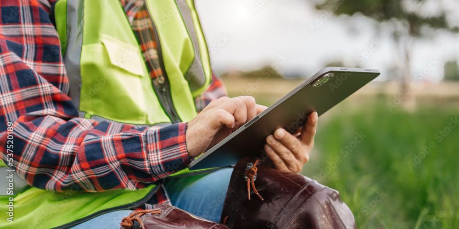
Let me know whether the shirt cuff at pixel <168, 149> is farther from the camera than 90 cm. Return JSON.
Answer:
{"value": false}
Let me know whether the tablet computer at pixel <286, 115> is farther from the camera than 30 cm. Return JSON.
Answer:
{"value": true}
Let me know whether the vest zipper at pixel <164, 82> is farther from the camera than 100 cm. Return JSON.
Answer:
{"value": false}
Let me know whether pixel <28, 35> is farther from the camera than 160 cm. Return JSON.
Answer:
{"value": false}
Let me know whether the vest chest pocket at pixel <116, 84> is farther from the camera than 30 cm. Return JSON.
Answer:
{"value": true}
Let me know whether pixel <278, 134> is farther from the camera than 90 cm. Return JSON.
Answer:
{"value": false}
